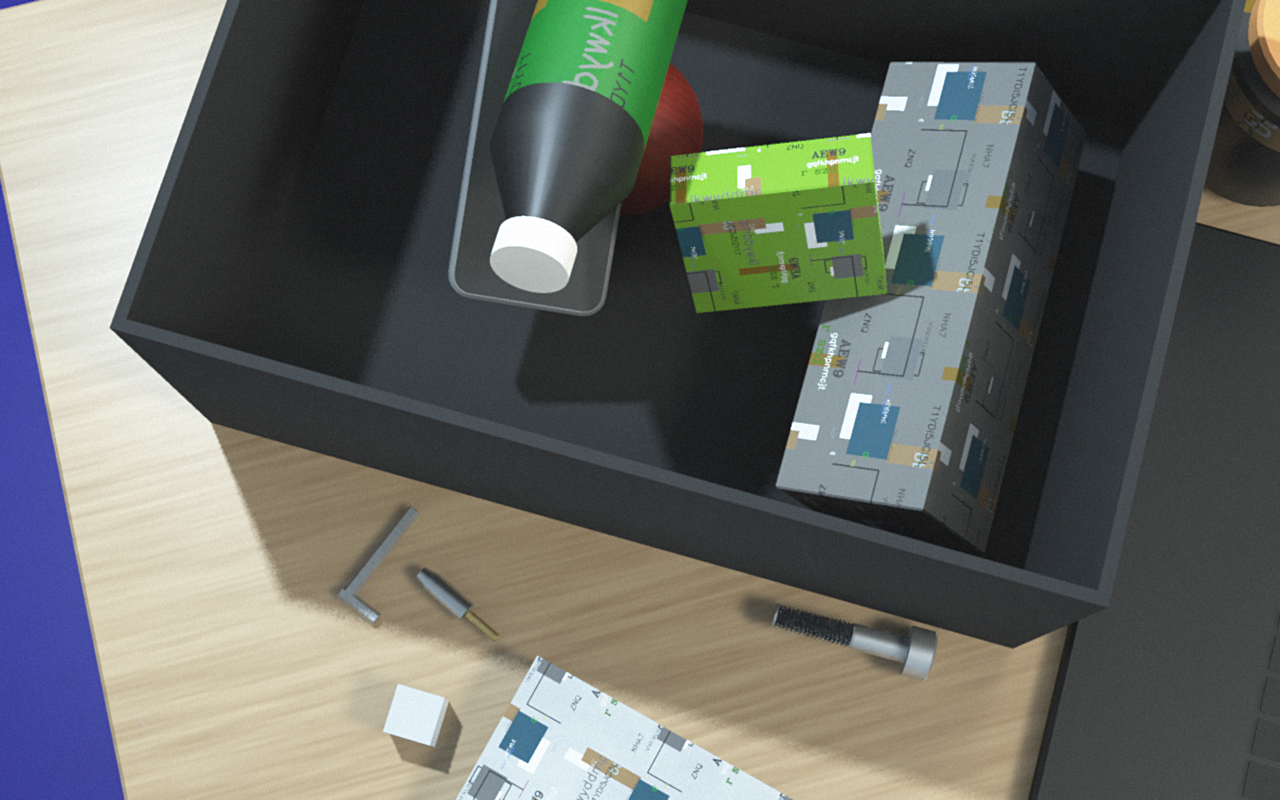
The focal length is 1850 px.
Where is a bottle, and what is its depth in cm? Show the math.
Position in the image: (575, 128)
Endpoints: (500, 114), (642, 155)
Apparent span = √((642 - 500)² + (155 - 114)²) = 148 px
Physical span ≈ 5.6 cm
Distance = focal length × physical span / apparent span = 1850 × 5.6 / 148 = 70.0 cm
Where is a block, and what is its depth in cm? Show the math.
Position in the image: (416, 715)
Endpoints: (391, 707), (441, 723)
Apparent span = √((441 - 391)² + (723 - 707)²) = 52 px
Physical span ≈ 2.3 cm
Distance = focal length × physical span / apparent span = 1850 × 2.3 / 52 = 81.8 cm
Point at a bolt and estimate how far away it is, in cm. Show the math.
Position in the image: (866, 639)
Endpoints: (774, 614), (934, 657)
Apparent span = √((934 - 774)² + (657 - 614)²) = 166 px
Physical span ≈ 7.2 cm
Distance = focal length × physical span / apparent span = 1850 × 7.2 / 166 = 80.2 cm
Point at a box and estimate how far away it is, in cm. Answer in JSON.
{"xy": [946, 309], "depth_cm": 77.1}
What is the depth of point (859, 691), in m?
0.827
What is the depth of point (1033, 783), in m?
0.813
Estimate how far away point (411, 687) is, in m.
0.826
